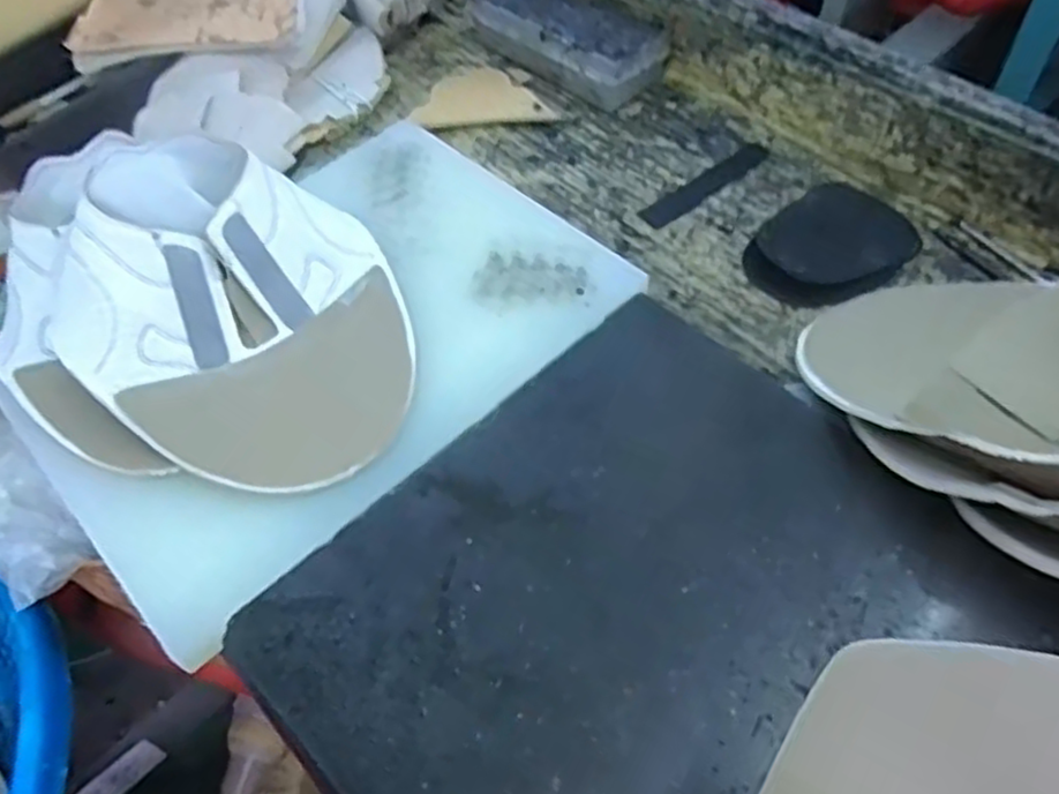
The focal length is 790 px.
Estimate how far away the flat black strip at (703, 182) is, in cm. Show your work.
Endpoints: (646, 222), (764, 148)
Physical size ≈ 10.3 cm
Size in the image = √((764 − 646)² + (222 − 148)²) = 139 px
Distance from the camera = focal length × physical size / size in the image = 790 × 10.3 / 139 = 58.5 cm
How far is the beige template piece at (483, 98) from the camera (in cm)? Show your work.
Endpoints: (408, 120), (554, 110)
Physical size ≈ 12.1 cm
Size in the image = √((554 − 408)² + (120 − 110)²) = 146 px
Distance from the camera = focal length × physical size / size in the image = 790 × 12.1 / 146 = 65.5 cm
